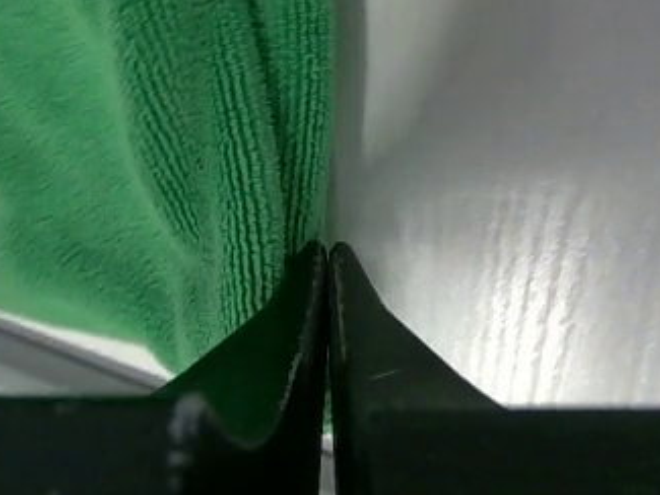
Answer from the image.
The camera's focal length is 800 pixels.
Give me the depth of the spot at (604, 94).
4.6 in
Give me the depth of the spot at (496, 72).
4.8 in
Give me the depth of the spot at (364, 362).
3.6 in
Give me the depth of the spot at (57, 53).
5.9 in
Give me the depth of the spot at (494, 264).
5.9 in
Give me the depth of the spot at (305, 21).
4.9 in
